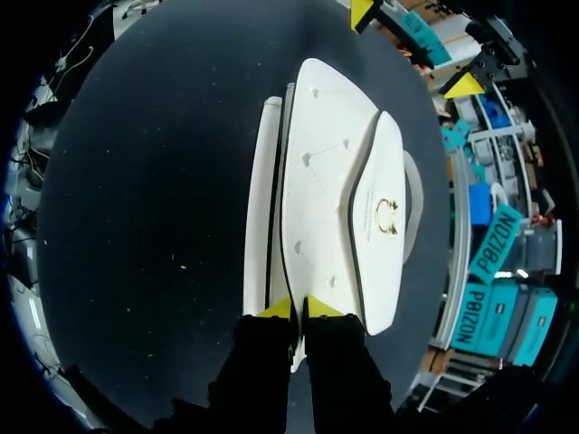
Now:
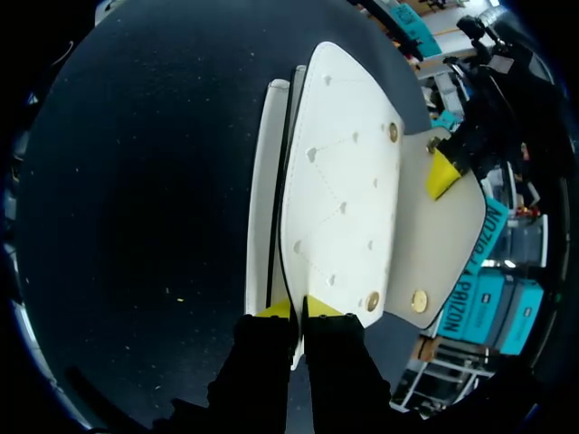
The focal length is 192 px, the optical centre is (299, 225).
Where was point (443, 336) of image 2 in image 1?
[456, 349]
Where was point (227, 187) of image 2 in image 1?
[234, 176]
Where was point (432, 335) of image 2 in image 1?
[445, 347]
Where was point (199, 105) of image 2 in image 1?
[212, 107]
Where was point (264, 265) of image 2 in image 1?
[264, 248]
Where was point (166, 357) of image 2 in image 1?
[164, 329]
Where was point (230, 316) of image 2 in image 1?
[228, 295]
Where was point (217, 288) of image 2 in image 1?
[219, 265]
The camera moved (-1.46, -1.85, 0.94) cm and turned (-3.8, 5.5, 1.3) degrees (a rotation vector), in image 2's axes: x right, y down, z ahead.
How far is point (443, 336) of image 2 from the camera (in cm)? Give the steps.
Match in image 1: (456, 349)
Lens distortion: too large to triangulate
Depth by eye ≈ 69.6 cm
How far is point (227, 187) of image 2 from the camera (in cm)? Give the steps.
Match in image 1: (234, 176)
Lens distortion: small
Without the rotation = (234, 176) rotated by (3.8, -5.5, -1.3) degrees = (210, 162)
Parallax in y = 162 - 187 = -25 px
Pixels from centre = 162 - 225 = -63 px
Depth = (focal length * move down - pixels from centre * move ahead) / parallax = (192 * (-1.85) - (-63) * 0.94) / (-25) = (-355.2 - (-59.22)) / (-25) = -295.98 / (-25) = 11.8 cm
